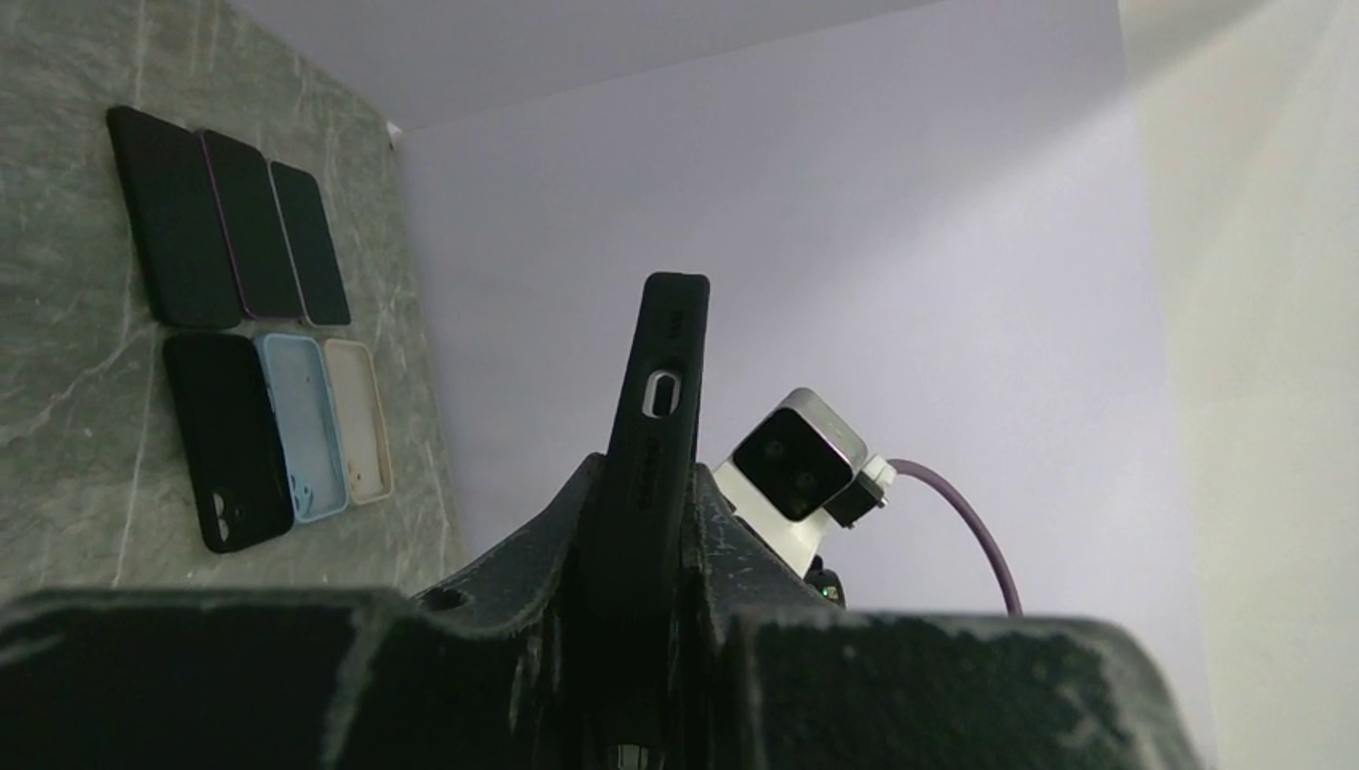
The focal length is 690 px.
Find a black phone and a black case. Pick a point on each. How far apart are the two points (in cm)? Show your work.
Black phone: at (157, 153), depth ≈ 46.6 cm
Black case: at (228, 429), depth ≈ 48.4 cm
Offset in the image plane ≈ 19.3 cm
Depth offset = 48.4 − 46.6 = 1.8 cm
Straight-line distance = √(offset in the image plane² + depth offset²) = √(19.3² + 1.8²) = 19.4 cm
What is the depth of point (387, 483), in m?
0.68
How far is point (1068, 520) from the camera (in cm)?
83.1
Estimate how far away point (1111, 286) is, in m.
0.82
